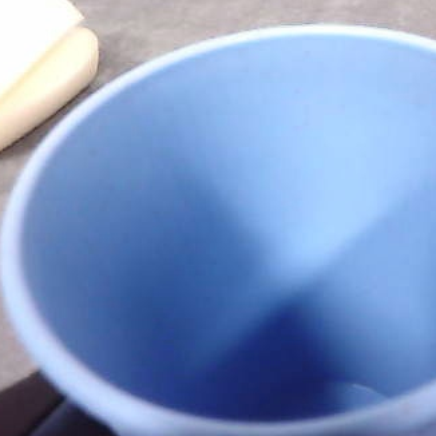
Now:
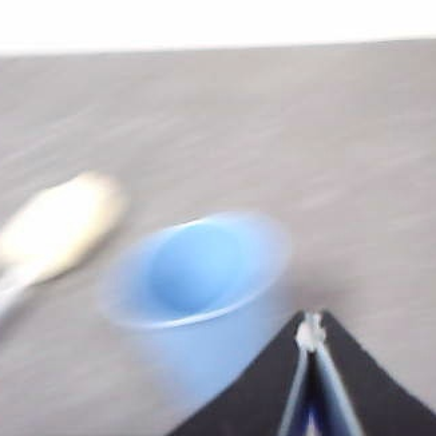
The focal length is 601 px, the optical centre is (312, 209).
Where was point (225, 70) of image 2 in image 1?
out of view
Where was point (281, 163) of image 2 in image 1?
out of view
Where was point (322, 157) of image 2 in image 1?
out of view
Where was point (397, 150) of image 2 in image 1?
out of view
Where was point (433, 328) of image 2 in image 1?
out of view
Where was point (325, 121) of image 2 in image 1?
out of view
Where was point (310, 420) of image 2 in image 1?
on the gripper
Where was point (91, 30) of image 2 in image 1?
out of view
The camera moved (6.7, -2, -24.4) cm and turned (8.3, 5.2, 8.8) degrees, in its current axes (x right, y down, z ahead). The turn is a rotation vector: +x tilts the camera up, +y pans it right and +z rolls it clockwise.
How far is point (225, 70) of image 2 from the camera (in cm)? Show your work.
Same point in image 1: out of view, so can't triangulate
Depth by eye ≈ 76.5 cm
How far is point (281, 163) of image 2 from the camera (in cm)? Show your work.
Same point in image 1: out of view, so can't triangulate
Depth by eye ≈ 58.5 cm
